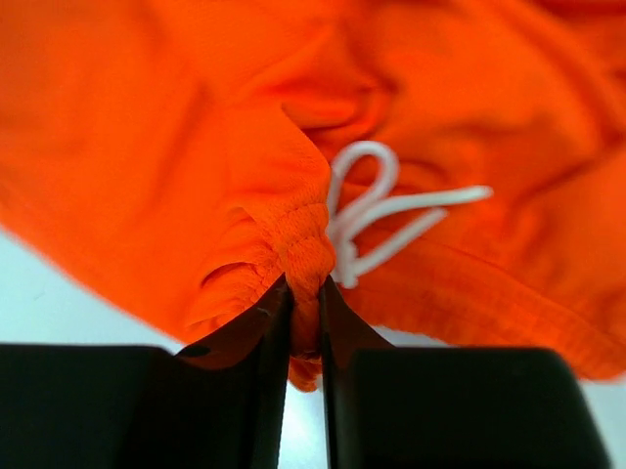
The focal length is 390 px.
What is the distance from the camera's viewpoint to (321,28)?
0.162 meters

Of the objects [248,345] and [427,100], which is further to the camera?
[427,100]

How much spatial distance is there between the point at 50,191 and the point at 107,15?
0.305ft

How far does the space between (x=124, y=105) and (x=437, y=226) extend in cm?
16.6

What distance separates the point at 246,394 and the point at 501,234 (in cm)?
16.2

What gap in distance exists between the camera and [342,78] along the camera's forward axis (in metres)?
0.168

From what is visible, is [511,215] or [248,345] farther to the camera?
[511,215]

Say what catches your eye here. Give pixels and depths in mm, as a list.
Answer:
- thin white drawstring (378, 204): 178 mm

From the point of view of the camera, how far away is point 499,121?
172 millimetres

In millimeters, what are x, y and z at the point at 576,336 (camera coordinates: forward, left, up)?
(189, -127, -52)

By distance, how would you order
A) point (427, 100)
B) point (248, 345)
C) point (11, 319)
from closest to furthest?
point (248, 345) → point (427, 100) → point (11, 319)

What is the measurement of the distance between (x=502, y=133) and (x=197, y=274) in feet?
0.533

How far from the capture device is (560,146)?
0.571 ft

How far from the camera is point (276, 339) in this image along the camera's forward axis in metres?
0.096

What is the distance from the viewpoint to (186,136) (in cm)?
18.9

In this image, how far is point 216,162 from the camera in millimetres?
190

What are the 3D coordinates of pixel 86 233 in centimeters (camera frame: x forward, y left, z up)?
(19.9, 12.3, -0.1)

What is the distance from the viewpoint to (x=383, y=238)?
187 mm
